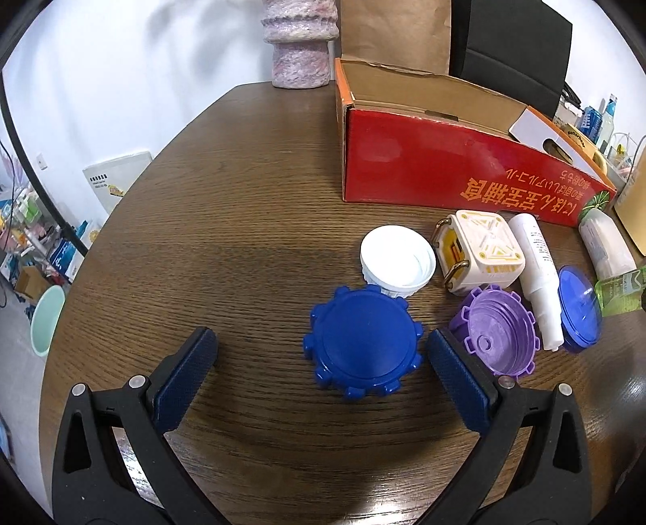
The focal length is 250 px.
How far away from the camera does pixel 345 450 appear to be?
0.08 meters

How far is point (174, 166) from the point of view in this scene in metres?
0.22

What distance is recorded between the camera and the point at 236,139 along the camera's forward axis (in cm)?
24.1

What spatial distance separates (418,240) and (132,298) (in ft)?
0.58

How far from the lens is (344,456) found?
8.0cm

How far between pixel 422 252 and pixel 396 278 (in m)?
0.02

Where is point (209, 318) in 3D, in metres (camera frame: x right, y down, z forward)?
(-0.059, 0.033, 0.120)

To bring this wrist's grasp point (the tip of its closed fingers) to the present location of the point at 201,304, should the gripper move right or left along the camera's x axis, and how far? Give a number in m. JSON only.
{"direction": "left", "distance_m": 0.066}

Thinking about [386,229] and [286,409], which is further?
[386,229]

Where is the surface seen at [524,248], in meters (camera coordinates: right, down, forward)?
(0.133, -0.005, 0.123)

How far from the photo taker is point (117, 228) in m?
0.16

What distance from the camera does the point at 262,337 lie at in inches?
4.50

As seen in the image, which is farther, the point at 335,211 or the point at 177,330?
the point at 335,211

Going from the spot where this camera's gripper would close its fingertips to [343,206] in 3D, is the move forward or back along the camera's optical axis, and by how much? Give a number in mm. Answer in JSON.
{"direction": "forward", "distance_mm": 39}

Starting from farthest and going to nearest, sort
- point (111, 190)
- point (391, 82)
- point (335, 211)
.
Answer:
point (111, 190), point (391, 82), point (335, 211)

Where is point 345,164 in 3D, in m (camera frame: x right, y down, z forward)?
(0.015, -0.056, 0.147)

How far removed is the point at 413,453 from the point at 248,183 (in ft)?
0.68

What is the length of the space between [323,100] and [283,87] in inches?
4.16

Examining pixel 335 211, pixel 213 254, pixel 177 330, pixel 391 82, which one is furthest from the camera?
pixel 391 82

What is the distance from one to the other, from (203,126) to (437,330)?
0.34m

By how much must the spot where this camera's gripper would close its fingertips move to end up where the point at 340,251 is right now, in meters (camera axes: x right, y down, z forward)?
(0.011, -0.037, 0.015)

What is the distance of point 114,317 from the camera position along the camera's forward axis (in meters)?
0.12

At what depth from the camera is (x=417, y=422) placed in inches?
3.44

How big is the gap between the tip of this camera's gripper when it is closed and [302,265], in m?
0.03

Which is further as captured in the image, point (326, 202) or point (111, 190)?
point (111, 190)

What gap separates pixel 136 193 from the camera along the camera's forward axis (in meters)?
0.19

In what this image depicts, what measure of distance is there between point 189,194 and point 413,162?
17.3 centimetres
